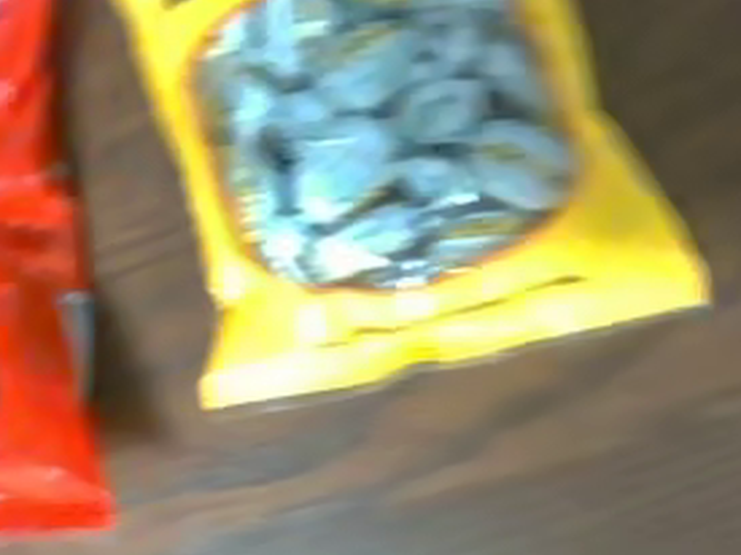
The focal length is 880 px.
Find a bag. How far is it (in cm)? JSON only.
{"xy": [437, 224], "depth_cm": 19.4}
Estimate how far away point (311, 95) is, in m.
0.200
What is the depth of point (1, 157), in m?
0.222
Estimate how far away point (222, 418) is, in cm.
22.8
